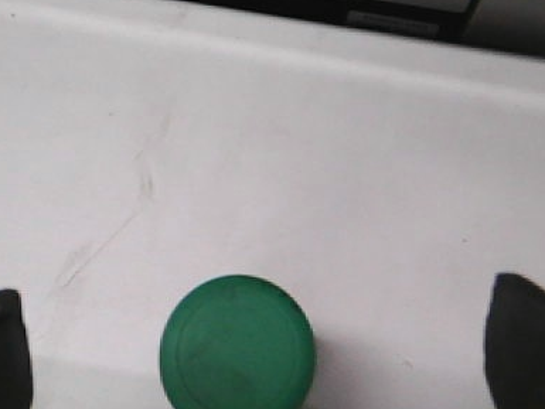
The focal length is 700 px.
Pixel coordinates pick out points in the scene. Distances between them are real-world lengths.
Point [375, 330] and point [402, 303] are 0.6 in apart.
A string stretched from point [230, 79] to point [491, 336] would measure 7.3 in.
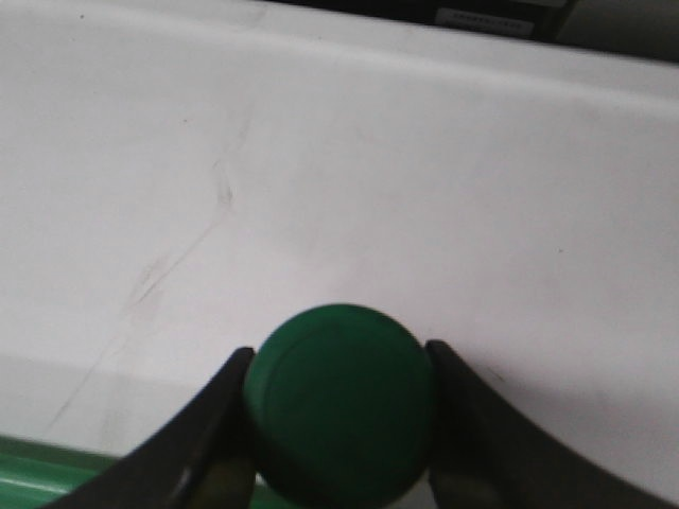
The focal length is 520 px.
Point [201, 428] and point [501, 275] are 5.2 in apart.
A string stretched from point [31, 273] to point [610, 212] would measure 8.1 in.
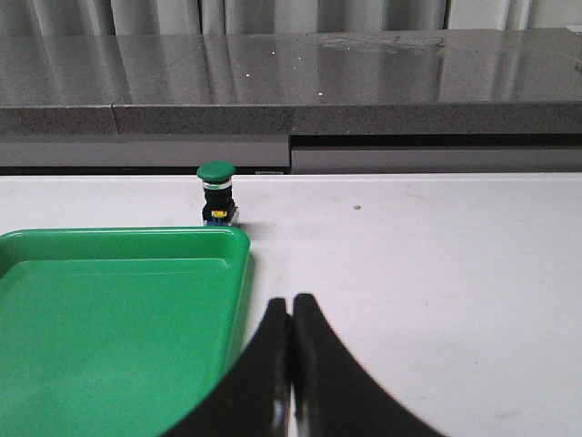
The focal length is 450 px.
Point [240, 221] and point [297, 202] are 3.0 in apart.
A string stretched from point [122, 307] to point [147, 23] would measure 37.3 in.
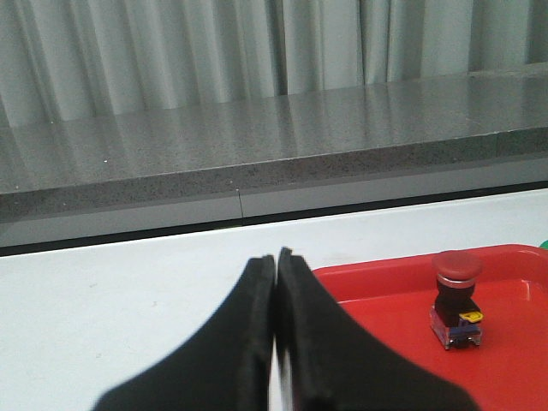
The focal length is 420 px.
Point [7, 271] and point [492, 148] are 28.1 in apart.
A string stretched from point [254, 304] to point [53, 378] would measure 15.4 in.
